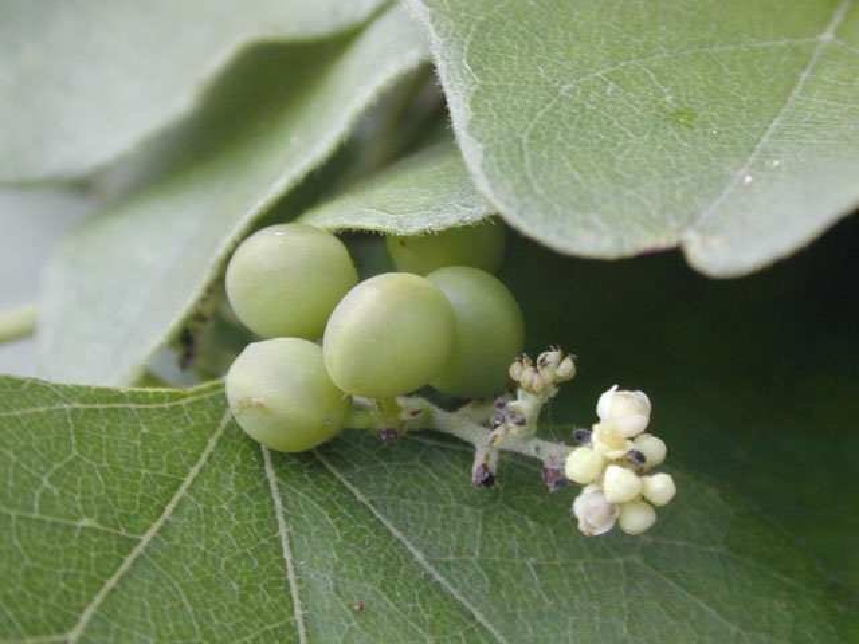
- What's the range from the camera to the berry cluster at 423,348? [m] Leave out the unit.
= 0.072
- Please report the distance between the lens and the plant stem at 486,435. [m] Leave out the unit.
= 0.076
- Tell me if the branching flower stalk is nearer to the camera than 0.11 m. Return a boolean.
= true
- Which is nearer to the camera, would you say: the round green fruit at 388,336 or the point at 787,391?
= round green fruit at 388,336
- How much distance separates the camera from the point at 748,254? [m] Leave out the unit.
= 0.064
